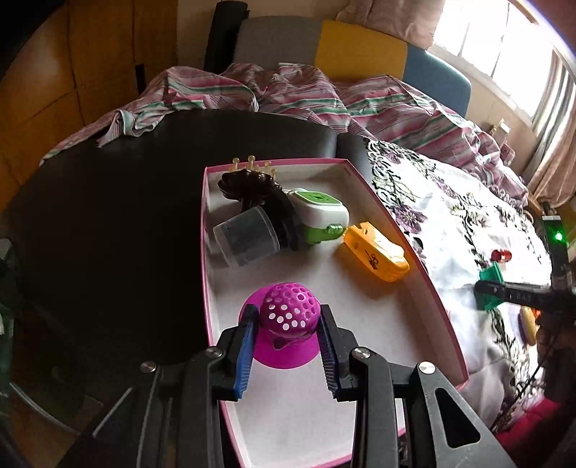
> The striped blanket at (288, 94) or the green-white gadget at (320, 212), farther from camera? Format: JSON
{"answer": "striped blanket"}
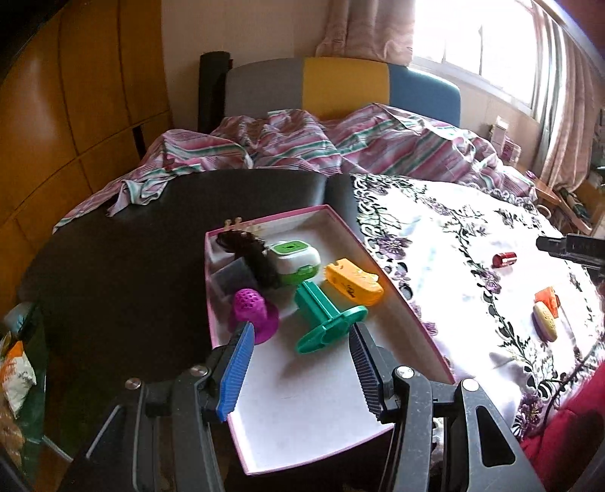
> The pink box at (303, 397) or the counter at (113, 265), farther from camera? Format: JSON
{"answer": "counter"}
